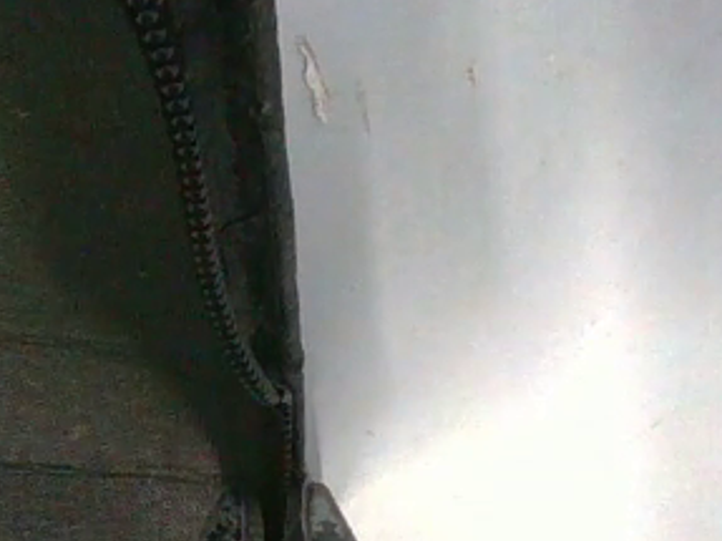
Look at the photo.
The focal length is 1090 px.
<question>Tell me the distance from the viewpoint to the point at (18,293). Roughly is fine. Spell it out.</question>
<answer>Fourteen centimetres.</answer>
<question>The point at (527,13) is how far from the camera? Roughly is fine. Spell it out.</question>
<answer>Thirteen centimetres.</answer>
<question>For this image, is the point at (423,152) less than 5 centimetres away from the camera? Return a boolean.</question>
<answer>False</answer>
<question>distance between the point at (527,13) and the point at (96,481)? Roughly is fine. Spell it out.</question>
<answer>Eight centimetres.</answer>
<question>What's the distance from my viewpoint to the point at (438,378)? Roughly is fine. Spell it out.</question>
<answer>Fourteen centimetres.</answer>
